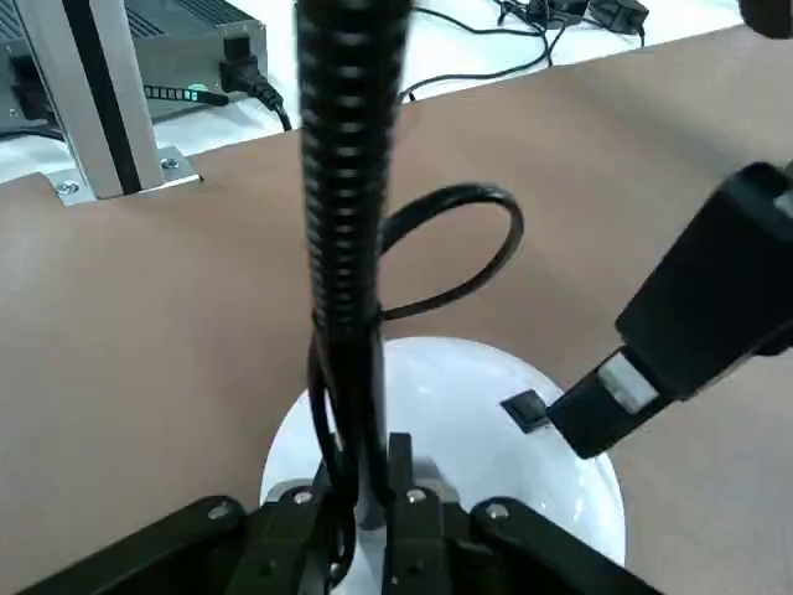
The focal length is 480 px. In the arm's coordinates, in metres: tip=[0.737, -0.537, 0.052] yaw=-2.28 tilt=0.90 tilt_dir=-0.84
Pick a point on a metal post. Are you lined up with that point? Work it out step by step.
Metal post: at (87, 99)
Spot straight below the gripper: (360, 509)
Error right in the picture ≈ -0.154 m
Error up in the picture ≈ 0.163 m
Picture right, in the arm's axes = (cos(yaw), sin(yaw)) = (cos(-2.28), sin(-2.28)) = (-0.651, -0.759)
Picture up, in the arm's axes = (-sin(yaw), cos(yaw)) = (0.759, -0.651)
Move = error right × picture right + error up × picture up = -0.154 × (-0.651, -0.759) + 0.163 × (0.759, -0.651) = (0.224, 0.011) m
Goal = tip + move = (0.737, -0.537) + (0.224, 0.011) = (0.961, -0.526) m
Distance to move = √(0.224² + 0.011²) = 0.224 m
Lined up (within 0.02 m)? 0.224 ≥ 0.02, so no
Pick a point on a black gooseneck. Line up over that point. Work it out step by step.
Black gooseneck: at (347, 186)
Spot straight below the gripper: (360, 509)
Error right in the picture ≈ -0.016 m
Error up in the picture ≈ -0.020 m (as if seen from straight overhead; perspective puts the point's pixel above the landing spot)
Picture right, in the arm's axes = (cos(yaw), sin(yaw)) = (cos(-2.28), sin(-2.28)) = (-0.651, -0.759)
Picture up, in the arm's axes = (-sin(yaw), cos(yaw)) = (0.759, -0.651)
Move = error right × picture right + error up × picture up = -0.016 × (-0.651, -0.759) + (-0.020) × (0.759, -0.651) = (-0.005, 0.025) m
Goal = tip + move = (0.737, -0.537) + (-0.005, 0.025) = (0.732, -0.512) m
Distance to move = √((-0.005)² + 0.025²) = 0.025 m
Already lined up (within 0.02 m)? 0.025 ≥ 0.02, so no
